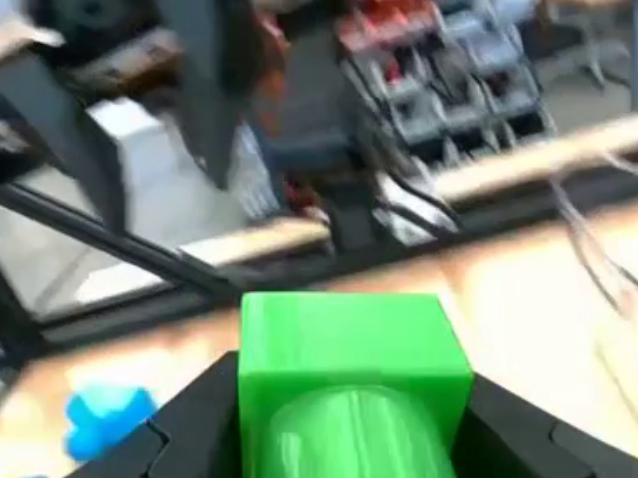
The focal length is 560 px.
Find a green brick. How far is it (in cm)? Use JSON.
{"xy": [352, 426], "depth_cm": 6.8}
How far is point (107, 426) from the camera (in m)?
0.393
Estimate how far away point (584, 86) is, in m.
3.330
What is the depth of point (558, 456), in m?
0.063
